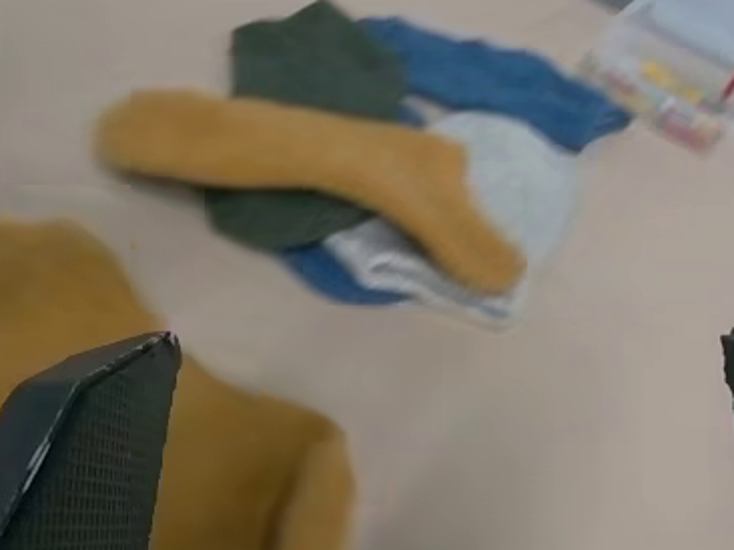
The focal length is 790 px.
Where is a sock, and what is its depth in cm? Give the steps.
Location: (179, 135)
Edge pixels: (124, 101), (491, 225)
Span in pixels = √((491 - 124)² + (225 - 101)²) = 387 px
Real span ≈ 14.6 cm
Distance = focal length × real span / span in pixels = 790 × 14.6 / 387 = 29.8 cm
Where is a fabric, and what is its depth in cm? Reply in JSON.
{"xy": [263, 496], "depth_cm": 20.7}
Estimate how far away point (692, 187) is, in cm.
43.4
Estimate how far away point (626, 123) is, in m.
0.456
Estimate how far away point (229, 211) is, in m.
0.280
